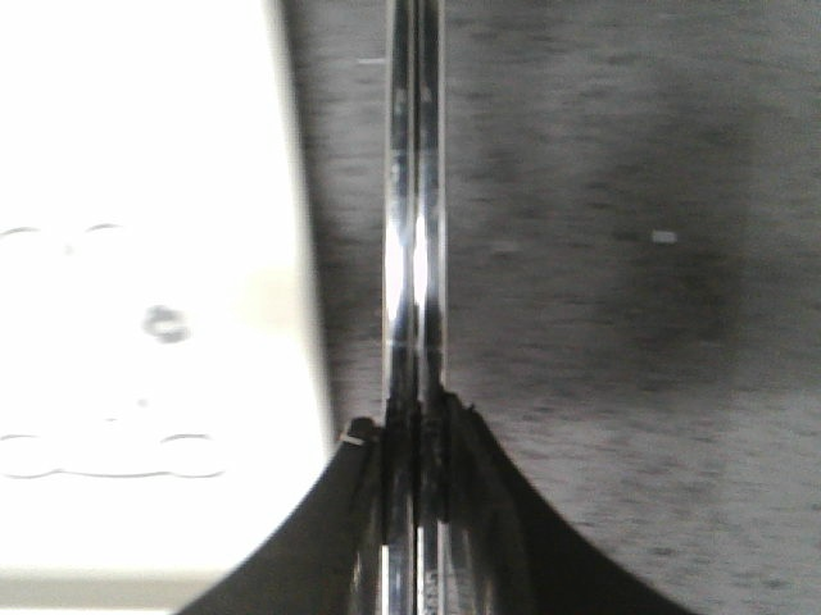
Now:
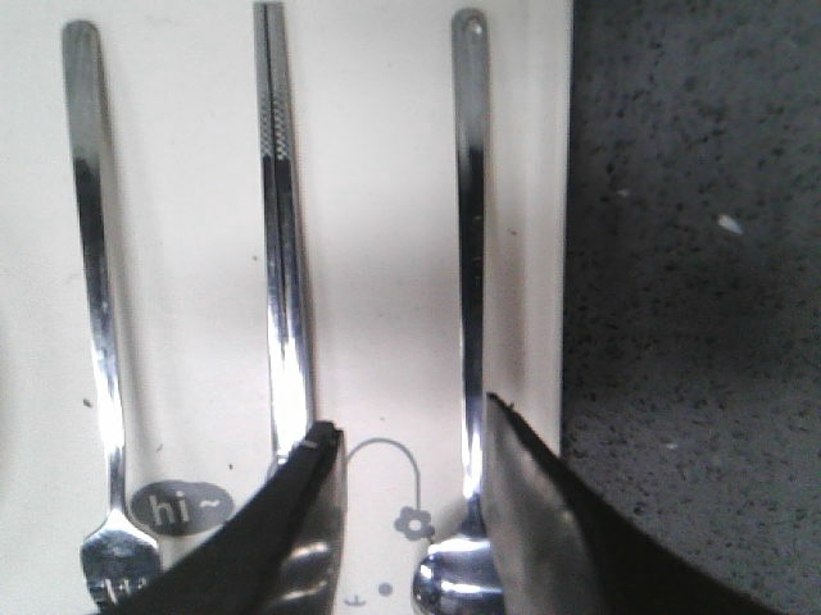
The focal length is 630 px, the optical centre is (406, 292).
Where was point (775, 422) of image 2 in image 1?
[564, 196]
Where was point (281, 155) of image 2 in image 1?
out of view
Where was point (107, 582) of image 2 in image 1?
out of view
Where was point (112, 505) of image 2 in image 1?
out of view
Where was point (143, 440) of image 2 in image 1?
out of view
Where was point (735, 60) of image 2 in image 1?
out of view
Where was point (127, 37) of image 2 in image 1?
out of view
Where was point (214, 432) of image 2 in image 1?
out of view
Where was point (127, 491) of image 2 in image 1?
out of view
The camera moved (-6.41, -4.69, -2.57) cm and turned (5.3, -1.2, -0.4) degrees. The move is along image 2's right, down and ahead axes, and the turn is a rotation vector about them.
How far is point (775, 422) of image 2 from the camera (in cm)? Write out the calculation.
Same point in image 1: (564, 196)
Lens distortion: small
Corrected for the turn = (564, 196) rotated by (-5.3, 1.2, 0.4) degrees = (577, 256)
Parallax in x = 577 - 775 = -198 px
Pixels from centre = 577 - 406 = 171 px
Depth = (focal length · move right - pixels from centre · move ahead) / parallax = (630 · (-6.41) - 171 · (-2.57)) / (-198) = (-4038.3 - (-439.47)) / (-198) = -3598.83 / (-198) = 18.2 cm
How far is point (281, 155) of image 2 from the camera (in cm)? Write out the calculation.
Same point in image 1: out of view, so can't triangulate
Depth by eye ≈ 17.7 cm
